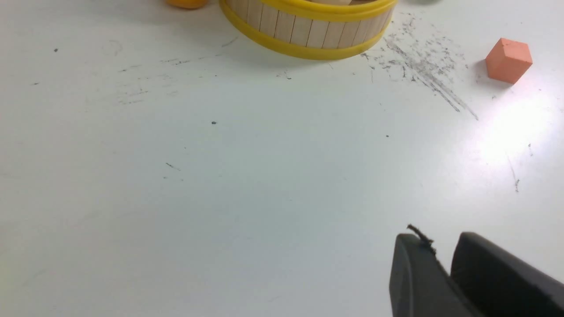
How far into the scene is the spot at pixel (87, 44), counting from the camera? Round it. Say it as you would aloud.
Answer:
Forty-two centimetres
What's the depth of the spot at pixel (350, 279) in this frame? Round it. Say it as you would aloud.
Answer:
Thirty-two centimetres
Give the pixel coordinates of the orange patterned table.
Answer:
No orange patterned table visible
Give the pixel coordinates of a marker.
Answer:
No marker visible
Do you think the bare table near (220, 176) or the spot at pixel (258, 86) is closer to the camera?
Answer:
The bare table near (220, 176)
